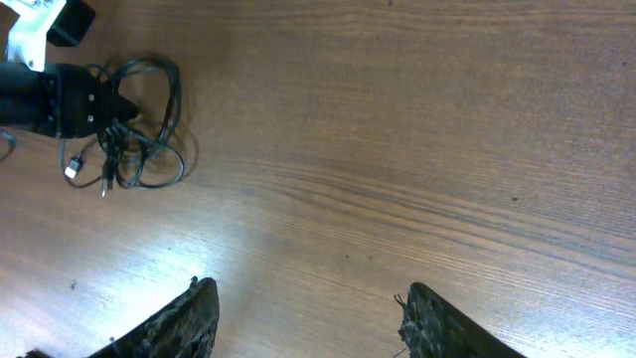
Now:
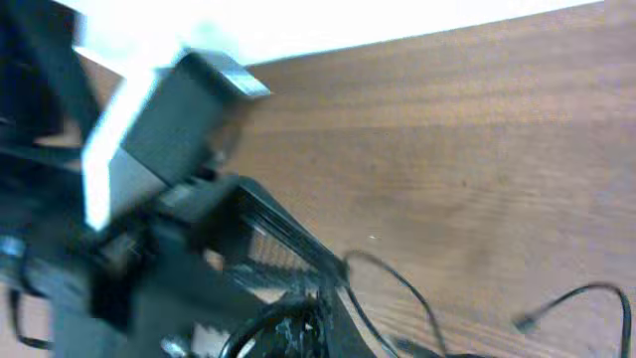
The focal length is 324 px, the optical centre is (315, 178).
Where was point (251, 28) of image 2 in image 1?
out of view
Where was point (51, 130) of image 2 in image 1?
moved
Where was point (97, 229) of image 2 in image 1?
moved
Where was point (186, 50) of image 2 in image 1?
moved
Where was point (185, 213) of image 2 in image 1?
moved
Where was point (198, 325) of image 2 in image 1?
moved
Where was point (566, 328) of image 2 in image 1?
[490, 179]
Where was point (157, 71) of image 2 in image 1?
moved
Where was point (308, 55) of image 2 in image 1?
out of view
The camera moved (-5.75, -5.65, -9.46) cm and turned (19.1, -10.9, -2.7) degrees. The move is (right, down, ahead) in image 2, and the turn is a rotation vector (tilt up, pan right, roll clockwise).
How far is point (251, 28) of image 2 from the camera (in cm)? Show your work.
In image 1: out of view, so can't triangulate
Depth by eye ~ 56.4 cm
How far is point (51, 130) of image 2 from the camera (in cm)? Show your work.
In image 1: it moved, so can't triangulate
Depth by eye ~ 14.0 cm
